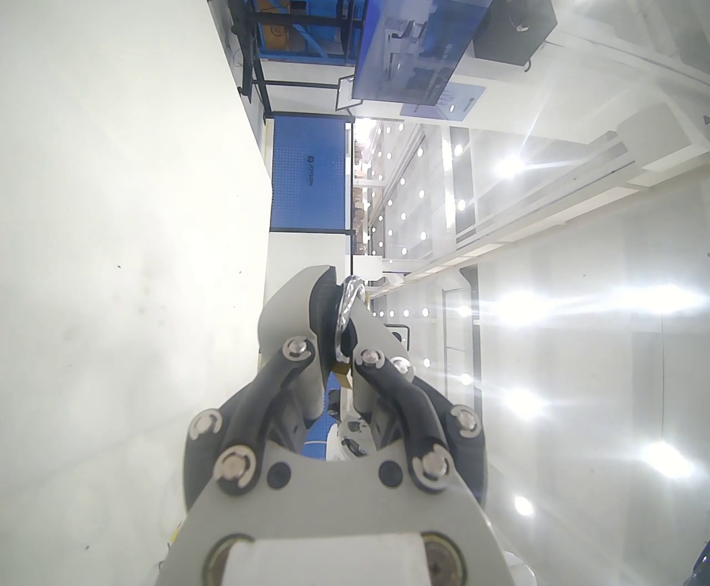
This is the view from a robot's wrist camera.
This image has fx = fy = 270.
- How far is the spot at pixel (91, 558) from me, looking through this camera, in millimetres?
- 154 mm
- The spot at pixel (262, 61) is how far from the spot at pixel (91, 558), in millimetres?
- 3379 mm
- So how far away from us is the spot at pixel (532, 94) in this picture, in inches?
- 103.1 in
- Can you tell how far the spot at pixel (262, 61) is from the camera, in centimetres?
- 244.0 cm
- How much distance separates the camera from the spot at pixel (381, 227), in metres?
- 6.572 m
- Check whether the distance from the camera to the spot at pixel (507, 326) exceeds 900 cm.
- nope
